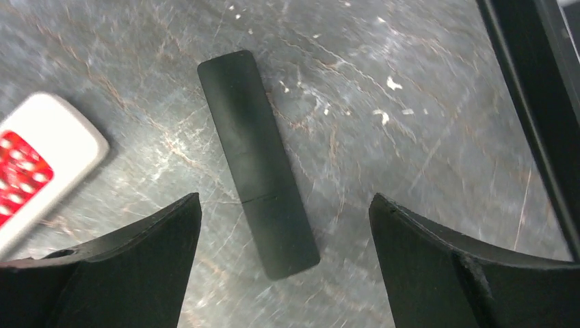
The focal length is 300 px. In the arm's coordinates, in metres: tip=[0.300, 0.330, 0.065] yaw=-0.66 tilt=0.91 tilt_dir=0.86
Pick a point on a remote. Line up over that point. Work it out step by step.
Remote: pixel (232, 85)
Going straight down, the gripper lands at: (281, 192)
Error right in the picture ≈ -0.031 m
Error up in the picture ≈ 0.068 m
Picture right, in the arm's axes = (cos(yaw), sin(yaw)) = (cos(-0.66), sin(-0.66)) = (0.790, -0.613)
Picture up, in the arm's axes = (-sin(yaw), cos(yaw)) = (0.613, 0.790)
Move = error right * picture right + error up * picture up = -0.031 * (0.790, -0.613) + 0.068 * (0.613, 0.790) = (0.017, 0.073) m
Goal = tip + move = (0.300, 0.330) + (0.017, 0.073) = (0.317, 0.403) m
Length of the move = sqrt(0.017^2 + 0.073^2) = 0.075 m
Lined up already (within 0.02 m)? 0.075 >= 0.02, so no
